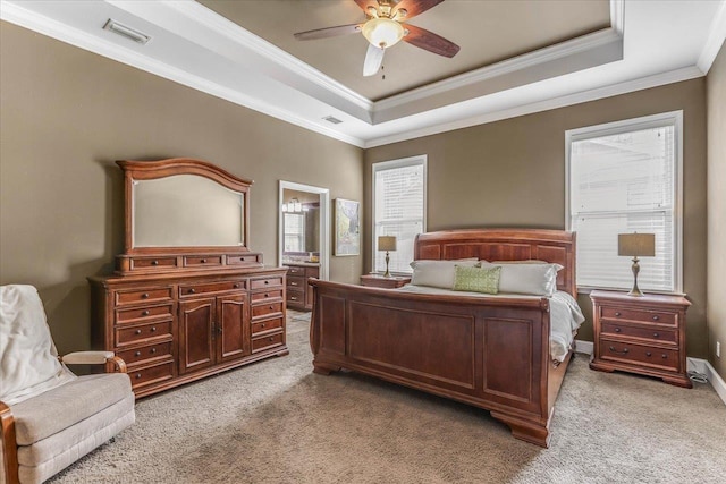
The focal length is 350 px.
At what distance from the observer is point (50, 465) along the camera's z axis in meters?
1.84

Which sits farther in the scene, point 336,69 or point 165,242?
point 336,69

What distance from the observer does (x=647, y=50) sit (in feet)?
10.4

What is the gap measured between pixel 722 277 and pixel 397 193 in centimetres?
397

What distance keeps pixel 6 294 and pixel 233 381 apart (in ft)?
5.90

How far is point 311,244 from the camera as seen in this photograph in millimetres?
7914

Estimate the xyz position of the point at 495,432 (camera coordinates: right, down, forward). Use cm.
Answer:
(91, 131, 239)

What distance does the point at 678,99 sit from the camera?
357 centimetres

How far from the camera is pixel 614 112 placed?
12.9 feet

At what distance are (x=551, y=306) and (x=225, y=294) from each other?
3.08m

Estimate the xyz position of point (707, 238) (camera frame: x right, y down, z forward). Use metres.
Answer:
(3.35, -0.03, 3.38)

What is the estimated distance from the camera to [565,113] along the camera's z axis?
167 inches

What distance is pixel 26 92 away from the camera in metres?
2.72

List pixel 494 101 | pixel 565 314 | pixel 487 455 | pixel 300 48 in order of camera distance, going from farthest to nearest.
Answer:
pixel 494 101 > pixel 300 48 > pixel 565 314 > pixel 487 455

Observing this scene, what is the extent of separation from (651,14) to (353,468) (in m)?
3.89

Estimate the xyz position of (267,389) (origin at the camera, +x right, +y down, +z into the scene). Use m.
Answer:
(-0.86, 1.32, 3.12)

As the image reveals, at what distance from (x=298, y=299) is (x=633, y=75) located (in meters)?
5.91

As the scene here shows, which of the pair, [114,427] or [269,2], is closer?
[114,427]

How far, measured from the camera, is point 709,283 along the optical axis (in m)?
3.33

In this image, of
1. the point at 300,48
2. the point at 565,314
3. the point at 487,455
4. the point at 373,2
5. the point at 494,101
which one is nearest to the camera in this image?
the point at 487,455

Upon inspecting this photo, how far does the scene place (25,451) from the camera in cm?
177

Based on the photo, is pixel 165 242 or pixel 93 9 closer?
pixel 93 9

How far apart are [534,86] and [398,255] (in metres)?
3.07
